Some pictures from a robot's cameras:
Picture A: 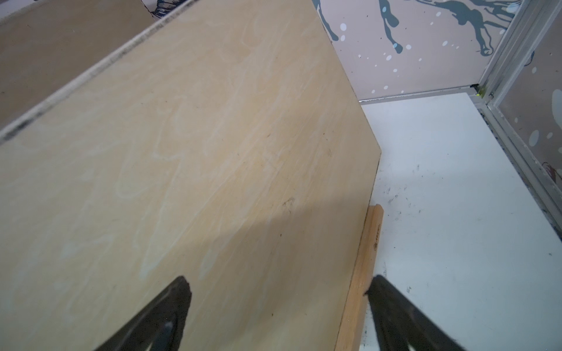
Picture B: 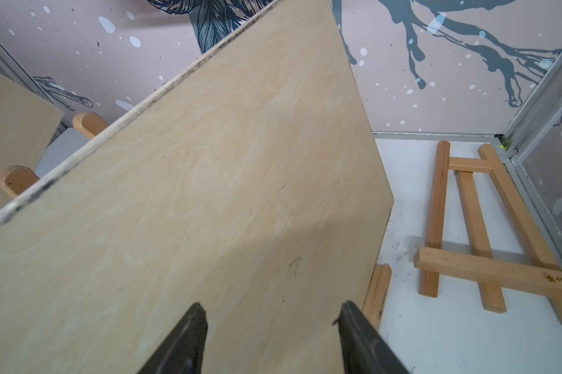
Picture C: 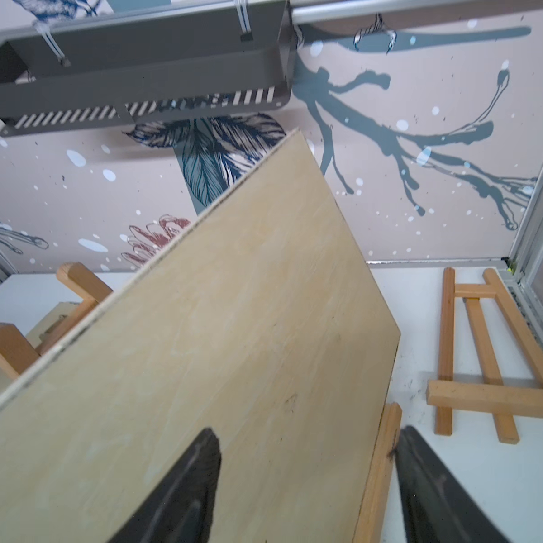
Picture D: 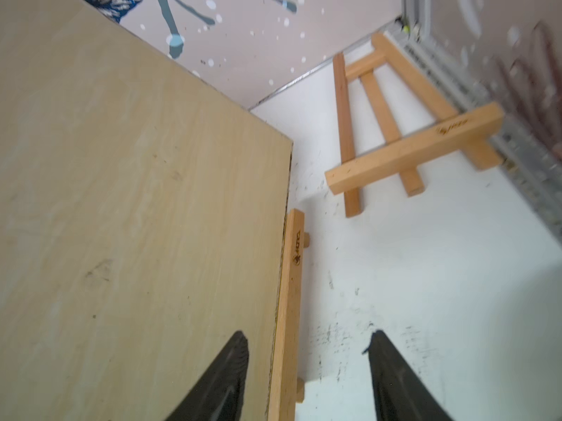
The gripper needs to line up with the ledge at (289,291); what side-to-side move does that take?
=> Left 2.0 centimetres
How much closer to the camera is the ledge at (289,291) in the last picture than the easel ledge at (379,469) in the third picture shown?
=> 8.0 centimetres
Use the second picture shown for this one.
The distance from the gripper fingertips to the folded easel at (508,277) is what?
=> 35.3 centimetres
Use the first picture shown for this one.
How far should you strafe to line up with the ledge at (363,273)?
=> Right 10.6 centimetres
